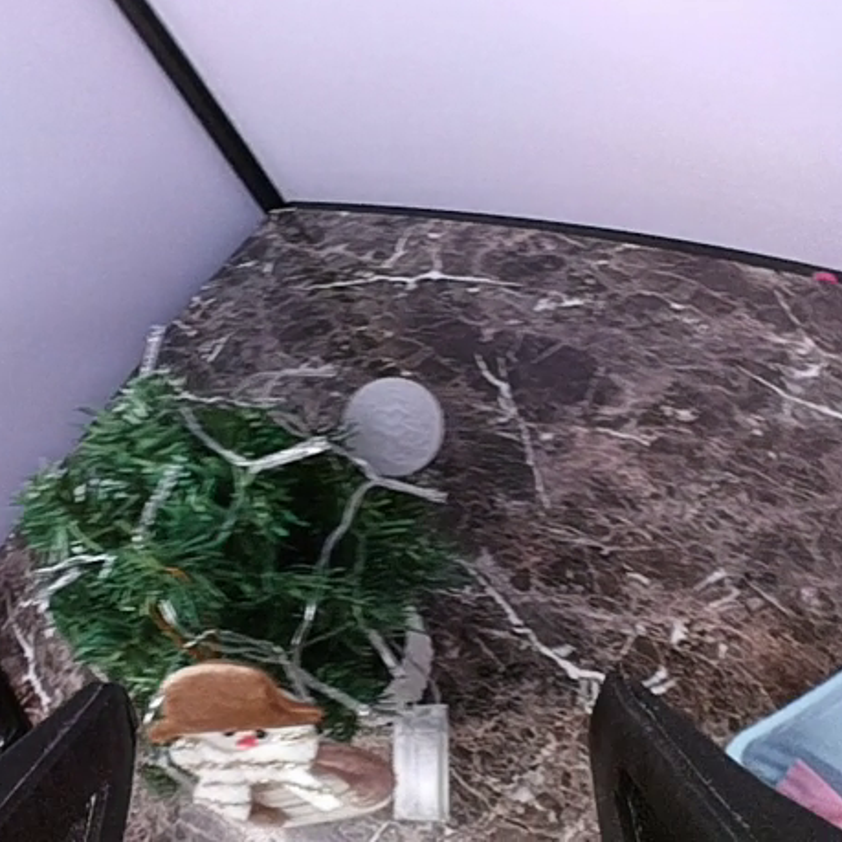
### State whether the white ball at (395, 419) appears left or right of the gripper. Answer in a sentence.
From the hand's current position, the white ball at (395, 419) is to the right.

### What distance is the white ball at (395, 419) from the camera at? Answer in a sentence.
Measured from the camera, the white ball at (395, 419) is 11.9 inches away.

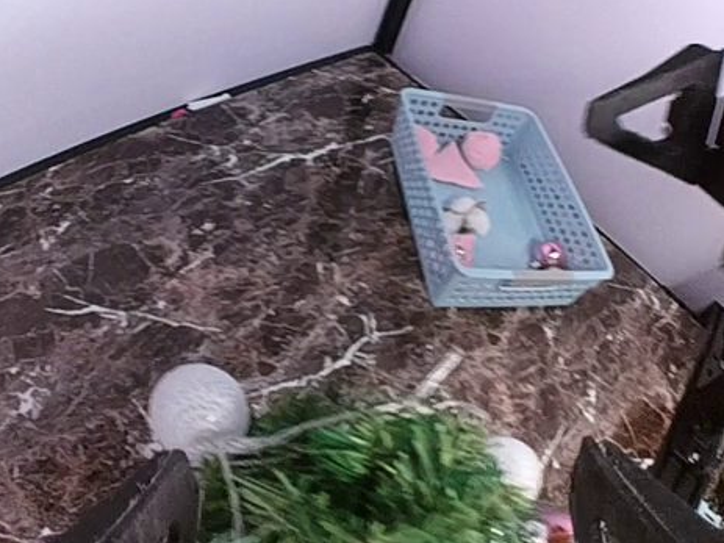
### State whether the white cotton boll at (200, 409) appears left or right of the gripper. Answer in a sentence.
From the hand's current position, the white cotton boll at (200, 409) is to the left.

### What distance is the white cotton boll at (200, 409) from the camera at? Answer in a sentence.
Measured from the camera, the white cotton boll at (200, 409) is 9.0 inches away.

